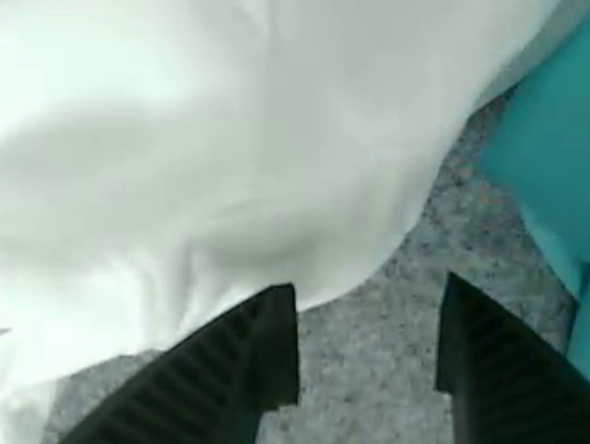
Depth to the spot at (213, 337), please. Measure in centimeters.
11.7 cm
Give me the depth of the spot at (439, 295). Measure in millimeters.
186 mm
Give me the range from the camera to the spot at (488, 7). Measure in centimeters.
15.1 cm
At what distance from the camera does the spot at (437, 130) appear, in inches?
6.0 in
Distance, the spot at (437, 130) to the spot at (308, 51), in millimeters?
30 mm
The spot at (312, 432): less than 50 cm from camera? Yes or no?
Yes
